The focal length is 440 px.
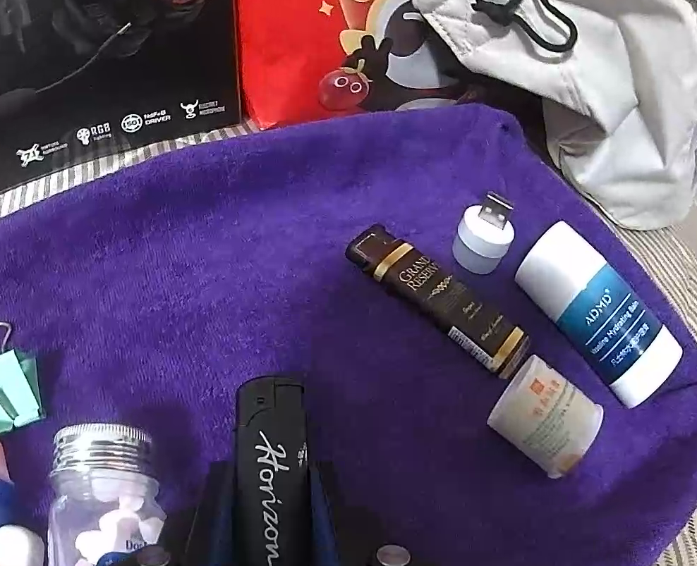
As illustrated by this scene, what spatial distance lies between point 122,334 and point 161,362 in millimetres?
21

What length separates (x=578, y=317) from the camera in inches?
6.03

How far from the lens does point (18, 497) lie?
94 mm

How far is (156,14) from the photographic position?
0.178 metres

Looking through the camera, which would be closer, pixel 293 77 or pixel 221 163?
pixel 221 163

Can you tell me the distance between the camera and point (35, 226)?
0.138 m

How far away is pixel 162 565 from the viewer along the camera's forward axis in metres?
0.062

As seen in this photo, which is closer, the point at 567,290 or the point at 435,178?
the point at 567,290

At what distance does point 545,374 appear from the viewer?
0.411 feet

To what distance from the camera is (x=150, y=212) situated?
163 millimetres

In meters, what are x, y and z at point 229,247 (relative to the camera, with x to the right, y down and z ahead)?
(-0.048, -0.015, 0.175)

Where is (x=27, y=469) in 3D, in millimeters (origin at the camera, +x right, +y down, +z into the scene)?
(-104, 58, 103)

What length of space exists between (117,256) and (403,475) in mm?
138

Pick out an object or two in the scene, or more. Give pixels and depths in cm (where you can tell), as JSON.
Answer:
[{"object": "grey sling bag", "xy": [616, 58]}, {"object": "clear jar", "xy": [101, 495]}, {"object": "small white USB light", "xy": [486, 235], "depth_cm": 17.2}, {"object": "white balm stick", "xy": [599, 312], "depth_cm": 14.7}, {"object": "black lighter", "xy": [271, 495], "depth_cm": 10.4}, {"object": "cream little pot", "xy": [546, 418], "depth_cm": 11.8}]

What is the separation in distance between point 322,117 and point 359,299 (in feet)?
0.448

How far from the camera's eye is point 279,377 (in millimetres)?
141

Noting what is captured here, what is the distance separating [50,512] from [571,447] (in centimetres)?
15.0

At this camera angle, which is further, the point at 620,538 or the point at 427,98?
the point at 427,98
